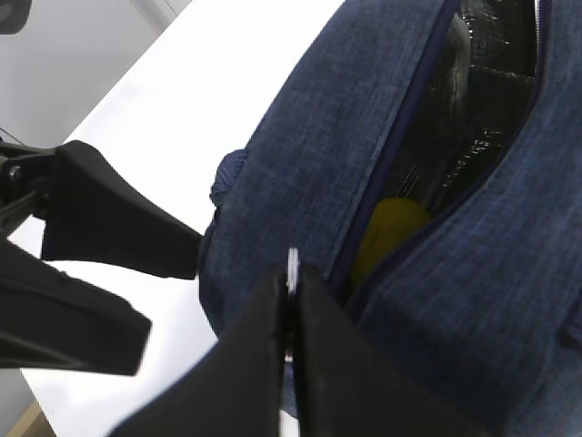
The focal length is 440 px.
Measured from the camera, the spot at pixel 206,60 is 65 centimeters away.
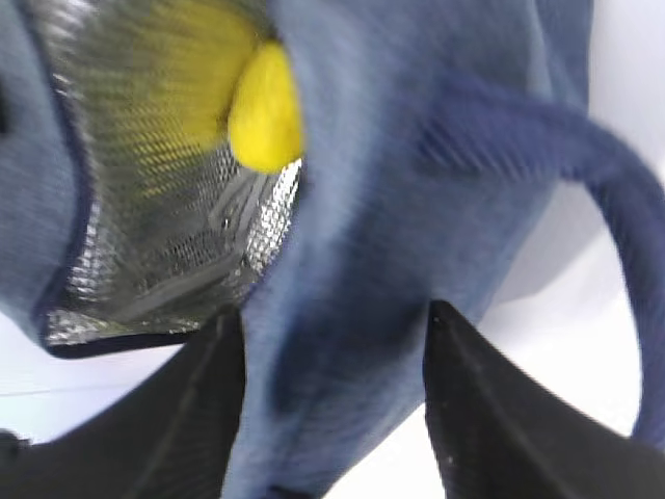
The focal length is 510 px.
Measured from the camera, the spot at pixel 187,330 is 25 centimeters away.
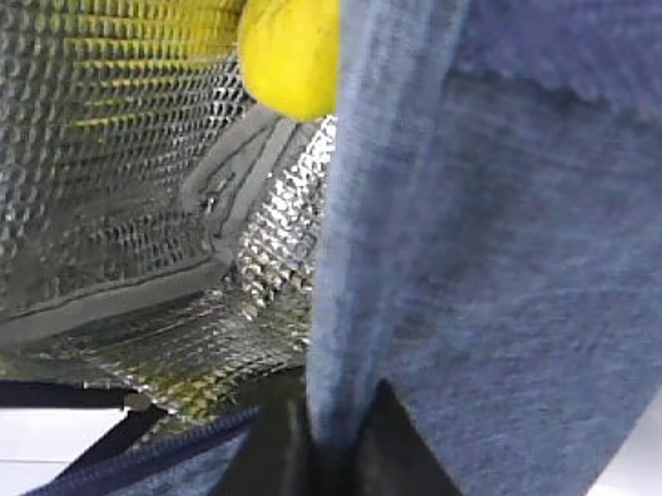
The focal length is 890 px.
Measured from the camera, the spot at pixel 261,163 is 30 centimeters away.
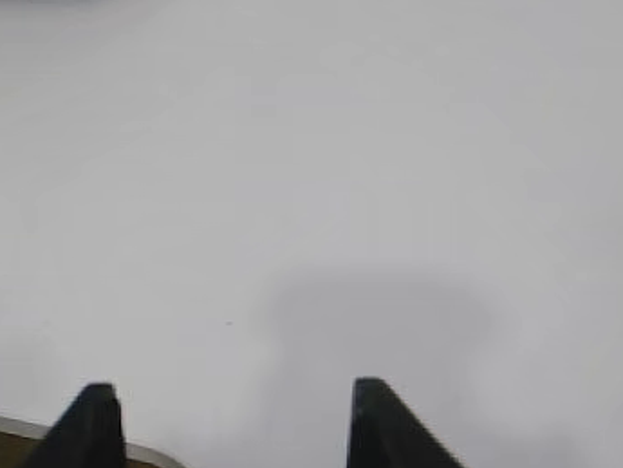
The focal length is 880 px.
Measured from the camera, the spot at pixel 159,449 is 37 centimeters away.
